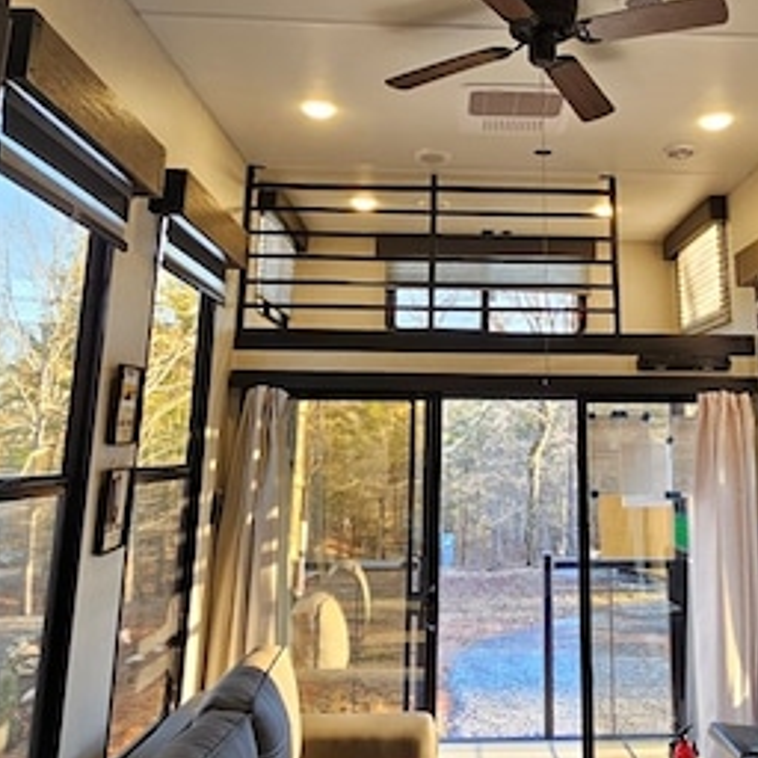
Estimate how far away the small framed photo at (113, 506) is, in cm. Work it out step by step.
Endpoints: (118, 467), (108, 554)
Actual span: about 30.4 cm
Apparent span = sqrt((118 - 108)^2 + (554 - 467)^2) = 88 px
Focal length: about 840 px
Distance from the camera = focal length * actual span / apparent span = 840 * 30.4 / 88 = 290.2 cm
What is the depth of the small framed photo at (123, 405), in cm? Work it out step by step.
Endpoints: (129, 364), (121, 447)
Actual span: about 29.6 cm
Apparent span = sqrt((129 - 121)^2 + (447 - 364)^2) = 83 px
Distance from the camera = focal length * actual span / apparent span = 840 * 29.6 / 83 = 299.6 cm
